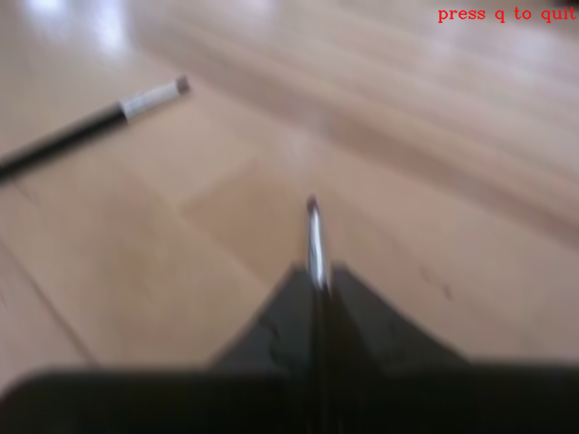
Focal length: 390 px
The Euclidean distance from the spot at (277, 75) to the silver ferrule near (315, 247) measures 95 mm.
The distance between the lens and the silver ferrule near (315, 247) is 110 mm.
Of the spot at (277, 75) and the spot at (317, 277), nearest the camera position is the spot at (317, 277).
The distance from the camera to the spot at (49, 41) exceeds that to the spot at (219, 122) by 36 mm.
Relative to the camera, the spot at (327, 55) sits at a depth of 187 mm.
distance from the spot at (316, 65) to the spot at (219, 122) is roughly 61 mm
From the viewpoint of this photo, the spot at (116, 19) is 203 mm away.
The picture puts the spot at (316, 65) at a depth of 180 mm.
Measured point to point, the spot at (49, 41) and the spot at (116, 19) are 37 mm apart.
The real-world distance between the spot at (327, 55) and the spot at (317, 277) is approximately 126 mm.
